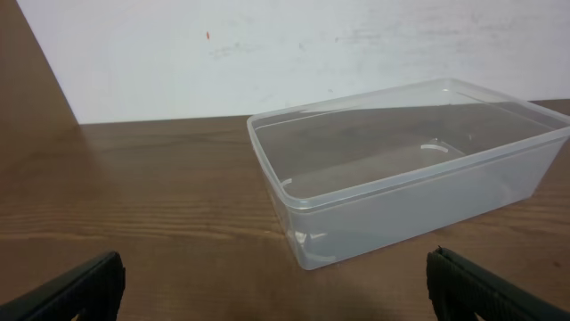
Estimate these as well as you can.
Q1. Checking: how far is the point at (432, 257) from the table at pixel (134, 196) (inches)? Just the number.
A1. 16.5

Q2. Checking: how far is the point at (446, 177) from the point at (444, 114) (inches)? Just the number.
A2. 8.7

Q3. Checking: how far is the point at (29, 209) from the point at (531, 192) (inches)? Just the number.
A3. 25.7

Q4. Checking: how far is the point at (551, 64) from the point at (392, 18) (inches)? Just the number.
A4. 12.7

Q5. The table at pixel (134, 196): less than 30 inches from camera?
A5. Yes

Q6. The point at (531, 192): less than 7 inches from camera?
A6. No

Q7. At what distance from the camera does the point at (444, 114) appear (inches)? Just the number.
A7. 17.2

